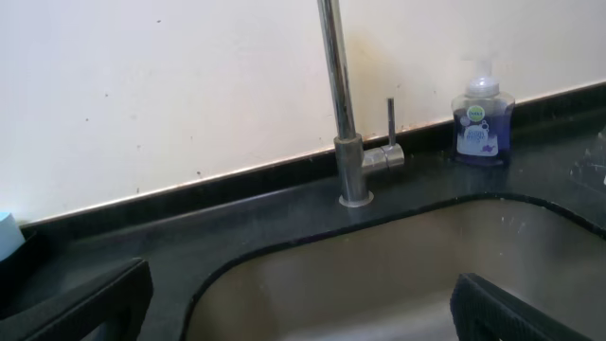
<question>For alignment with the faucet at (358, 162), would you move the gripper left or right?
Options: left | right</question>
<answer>right</answer>
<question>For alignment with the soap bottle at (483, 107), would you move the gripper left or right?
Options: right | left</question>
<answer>right</answer>
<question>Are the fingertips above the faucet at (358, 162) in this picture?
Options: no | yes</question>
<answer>no</answer>
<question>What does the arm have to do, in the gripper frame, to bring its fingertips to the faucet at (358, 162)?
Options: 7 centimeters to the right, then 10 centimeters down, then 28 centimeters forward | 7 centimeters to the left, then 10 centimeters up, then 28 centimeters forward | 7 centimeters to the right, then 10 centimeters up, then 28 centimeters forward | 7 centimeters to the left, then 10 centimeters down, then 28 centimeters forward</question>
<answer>7 centimeters to the right, then 10 centimeters down, then 28 centimeters forward</answer>
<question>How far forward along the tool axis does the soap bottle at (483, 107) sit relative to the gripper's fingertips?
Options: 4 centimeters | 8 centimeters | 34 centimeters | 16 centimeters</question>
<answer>34 centimeters</answer>
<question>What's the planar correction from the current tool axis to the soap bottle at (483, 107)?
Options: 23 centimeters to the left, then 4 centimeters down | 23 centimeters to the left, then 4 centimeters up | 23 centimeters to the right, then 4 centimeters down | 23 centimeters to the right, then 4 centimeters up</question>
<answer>23 centimeters to the right, then 4 centimeters down</answer>
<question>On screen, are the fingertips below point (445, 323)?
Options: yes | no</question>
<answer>no</answer>
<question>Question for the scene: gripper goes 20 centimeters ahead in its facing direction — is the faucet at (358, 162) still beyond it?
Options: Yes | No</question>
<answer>Yes</answer>
